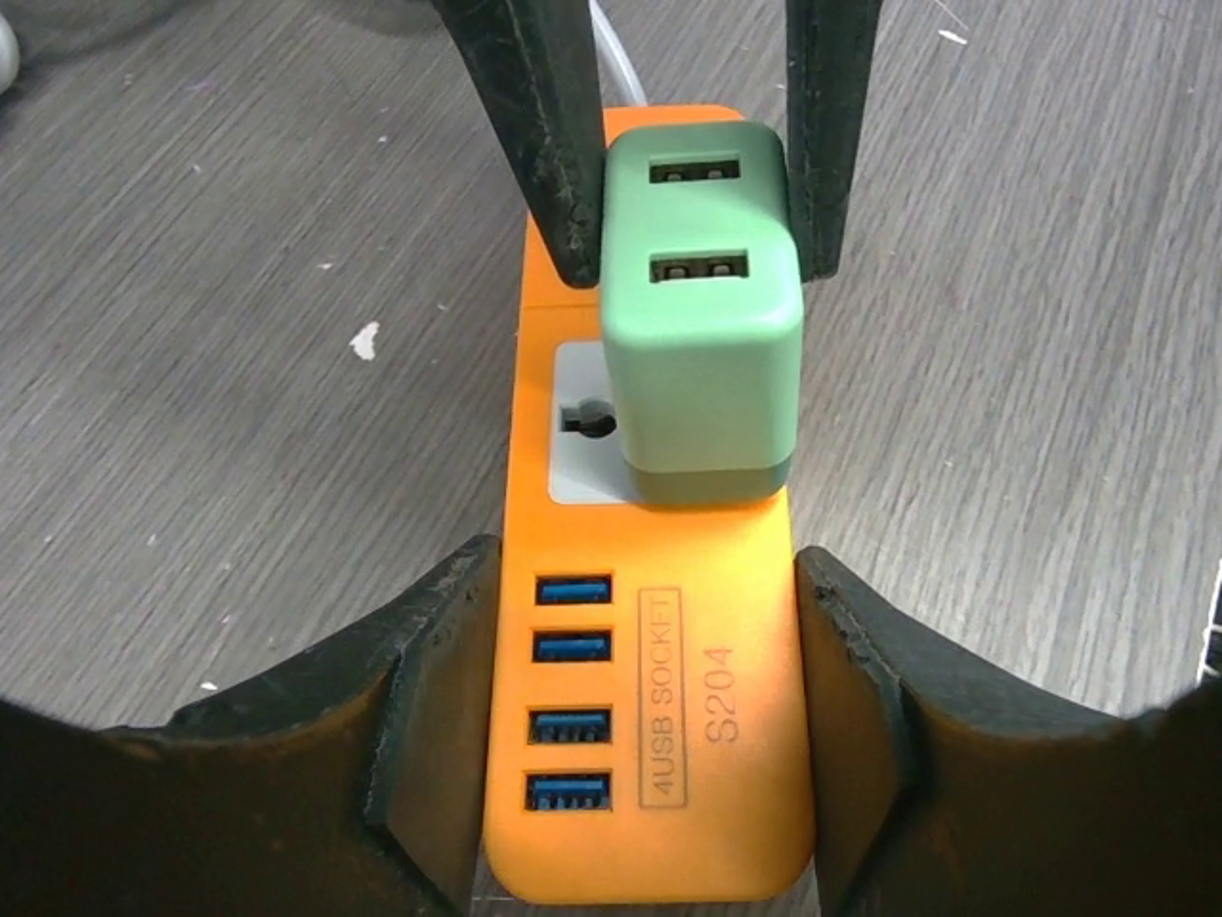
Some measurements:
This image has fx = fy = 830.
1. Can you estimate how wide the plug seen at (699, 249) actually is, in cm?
2.5 cm or so.
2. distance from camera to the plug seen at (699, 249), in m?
I'd estimate 0.106 m.
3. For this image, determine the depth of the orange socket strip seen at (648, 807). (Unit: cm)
About 11.8 cm.
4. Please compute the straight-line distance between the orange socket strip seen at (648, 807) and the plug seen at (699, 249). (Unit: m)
0.078 m or so.
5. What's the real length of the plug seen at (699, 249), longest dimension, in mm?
Approximately 56 mm.
